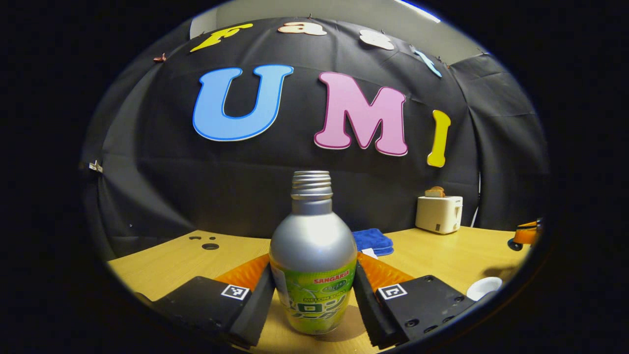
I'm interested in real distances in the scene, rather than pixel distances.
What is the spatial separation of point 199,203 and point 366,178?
1.879 ft

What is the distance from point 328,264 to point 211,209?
495 mm

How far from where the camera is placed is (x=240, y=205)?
44.7cm

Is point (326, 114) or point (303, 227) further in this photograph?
point (326, 114)

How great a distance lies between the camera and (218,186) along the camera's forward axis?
419 mm

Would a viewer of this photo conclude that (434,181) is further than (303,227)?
Yes

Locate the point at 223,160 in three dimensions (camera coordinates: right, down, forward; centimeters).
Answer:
(-26.7, -6.5, 40.9)

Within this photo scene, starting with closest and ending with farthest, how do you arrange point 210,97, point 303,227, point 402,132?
point 303,227
point 210,97
point 402,132

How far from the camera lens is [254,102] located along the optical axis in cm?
39.3

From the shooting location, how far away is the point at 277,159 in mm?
440

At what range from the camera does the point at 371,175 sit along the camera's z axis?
509 millimetres

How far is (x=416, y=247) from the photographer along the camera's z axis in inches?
15.40

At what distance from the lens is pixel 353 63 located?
43.6cm

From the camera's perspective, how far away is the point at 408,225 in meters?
0.594

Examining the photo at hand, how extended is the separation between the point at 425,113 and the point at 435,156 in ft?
0.734

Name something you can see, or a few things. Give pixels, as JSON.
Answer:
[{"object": "water bottle", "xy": [313, 265]}]

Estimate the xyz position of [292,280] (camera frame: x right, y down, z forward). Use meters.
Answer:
(-0.013, 0.074, 0.081)

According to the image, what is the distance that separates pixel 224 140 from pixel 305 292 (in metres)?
0.457
